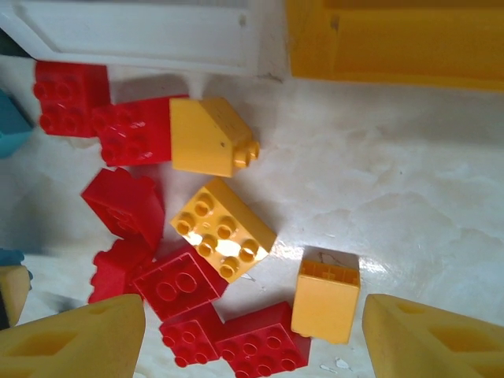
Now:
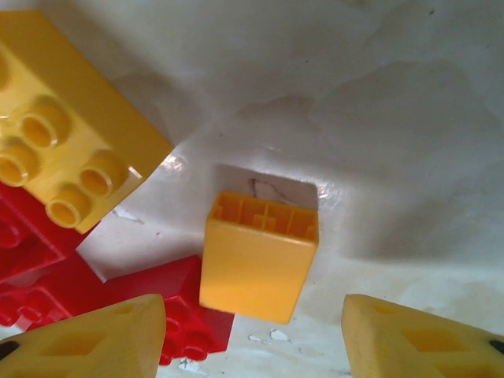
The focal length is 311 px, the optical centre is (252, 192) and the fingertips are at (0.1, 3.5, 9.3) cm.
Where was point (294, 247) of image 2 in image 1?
[347, 289]
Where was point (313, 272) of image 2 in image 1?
[358, 309]
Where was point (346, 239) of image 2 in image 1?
[378, 287]
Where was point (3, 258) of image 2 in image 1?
[179, 301]
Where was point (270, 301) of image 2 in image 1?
[335, 326]
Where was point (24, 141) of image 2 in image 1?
[215, 236]
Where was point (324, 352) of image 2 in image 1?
out of view
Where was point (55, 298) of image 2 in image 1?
[202, 328]
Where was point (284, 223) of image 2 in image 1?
[340, 276]
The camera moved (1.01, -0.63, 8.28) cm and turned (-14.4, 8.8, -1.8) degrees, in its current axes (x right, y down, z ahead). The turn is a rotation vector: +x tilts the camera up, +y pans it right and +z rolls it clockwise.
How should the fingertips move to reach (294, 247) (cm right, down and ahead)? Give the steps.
Match in image 1: (347, 289)
Lens distortion: small
Corrected for the turn = (347, 289) rotated by (14.4, -8.8, 1.8) degrees = (292, 208)
Disparity in y = 208 - 247 = -39 px
Pixels from centre = 208 - 192 = 16 px
Depth = (focal length * move down - pixels from centre * move ahead) / disparity = (311 * (-0.63) - 16 * 8.28) / (-39) = (-195.93 - 132.48) / (-39) = -328.41 / (-39) = 8.4 cm
Right of the camera = (x - centre x) * depth / focal length = (294 - 252) * 8.4 / 311 = 1.1 cm
Down from the camera = (y - centre y) * depth / focal length = (247 - 192) * 8.4 / 311 = 1.5 cm
Offset = (right, down, depth) - fingertips = (1.1, 1.5, 8.4) - (0.1, 3.5, 9.3) = (1.0, -2.0, -0.9) cm
Between the fingers? no
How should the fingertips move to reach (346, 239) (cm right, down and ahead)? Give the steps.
Match in image 1: (378, 287)
Lens distortion: small
Corrected for the turn = (378, 287) rotated by (14.4, -8.8, 1.8) degrees = (319, 206)
Disparity in y = 206 - 239 = -33 px
Pixels from centre = 206 - 192 = 14 px
Depth = (focal length * move down - pixels from centre * move ahead) / disparity = (311 * (-0.63) - 14 * 8.28) / (-33) = (-195.93 - 115.92) / (-33) = -311.85 / (-33) = 9.5 cm
Right of the camera = (x - centre x) * depth / focal length = (346 - 252) * 9.5 / 311 = 2.9 cm
Down from the camera = (y - centre y) * depth / focal length = (239 - 192) * 9.5 / 311 = 1.4 cm
Offset = (right, down, depth) - fingertips = (2.9, 1.4, 9.5) - (0.1, 3.5, 9.3) = (2.8, -2.1, 0.2) cm
Between the fingers? no
